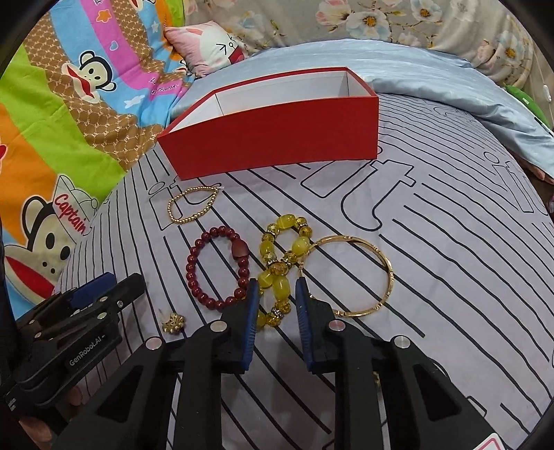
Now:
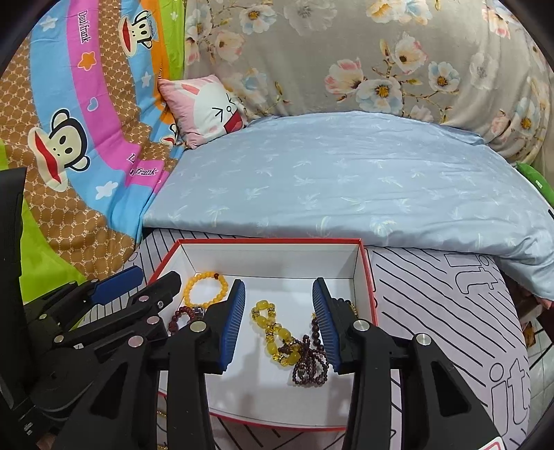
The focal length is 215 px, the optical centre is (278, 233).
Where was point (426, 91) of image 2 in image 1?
[411, 21]
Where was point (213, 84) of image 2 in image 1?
[214, 27]
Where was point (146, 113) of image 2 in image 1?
[158, 52]
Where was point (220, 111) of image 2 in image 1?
[223, 46]
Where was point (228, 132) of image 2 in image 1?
[232, 62]
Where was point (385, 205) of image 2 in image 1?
[368, 71]
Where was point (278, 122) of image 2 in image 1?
[277, 51]
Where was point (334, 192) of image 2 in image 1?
hidden
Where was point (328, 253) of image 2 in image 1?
[326, 79]
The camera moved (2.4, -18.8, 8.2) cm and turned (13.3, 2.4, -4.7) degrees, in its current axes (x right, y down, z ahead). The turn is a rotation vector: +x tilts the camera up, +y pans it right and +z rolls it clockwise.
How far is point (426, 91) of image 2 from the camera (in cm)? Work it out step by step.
In image 1: (411, 21)
Lens distortion: too large to triangulate
Depth by eye ≈ 62.0 cm
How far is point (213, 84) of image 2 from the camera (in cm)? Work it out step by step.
In image 1: (214, 27)
Lens distortion: too large to triangulate
Depth by eye ≈ 77.7 cm
